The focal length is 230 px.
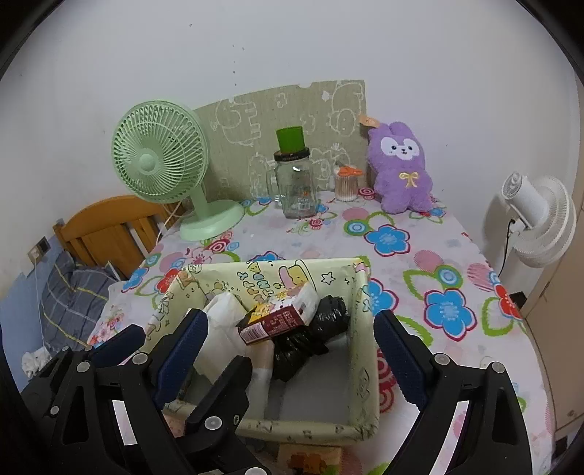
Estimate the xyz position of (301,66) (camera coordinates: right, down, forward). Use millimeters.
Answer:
(25, -419, 385)

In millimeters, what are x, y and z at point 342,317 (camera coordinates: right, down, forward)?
(48, 62, 198)

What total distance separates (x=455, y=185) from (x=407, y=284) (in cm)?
45.5

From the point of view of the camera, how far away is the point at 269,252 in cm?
39.4

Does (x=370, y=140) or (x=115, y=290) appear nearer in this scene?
(x=370, y=140)

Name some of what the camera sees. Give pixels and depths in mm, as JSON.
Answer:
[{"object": "yellow cartoon box", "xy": [359, 351], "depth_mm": 142}, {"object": "black bag", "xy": [317, 332], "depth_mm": 201}, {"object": "purple plush", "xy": [399, 168], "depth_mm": 396}, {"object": "printed tissue pack", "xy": [279, 317], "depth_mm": 177}, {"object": "flowered desk", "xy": [419, 255], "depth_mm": 319}]

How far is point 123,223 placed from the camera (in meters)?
0.68

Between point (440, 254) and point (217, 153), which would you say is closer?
point (440, 254)

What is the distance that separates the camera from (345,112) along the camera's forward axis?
445mm

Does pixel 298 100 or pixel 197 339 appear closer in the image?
pixel 197 339

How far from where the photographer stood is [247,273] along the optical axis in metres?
0.22

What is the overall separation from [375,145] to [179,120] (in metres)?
0.39

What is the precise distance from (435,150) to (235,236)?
0.55m

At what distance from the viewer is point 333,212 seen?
0.47 metres

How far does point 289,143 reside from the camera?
1.275 ft

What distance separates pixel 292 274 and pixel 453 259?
27.4cm

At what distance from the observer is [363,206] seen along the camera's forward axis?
469 mm

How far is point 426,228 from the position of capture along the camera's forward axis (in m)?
0.37
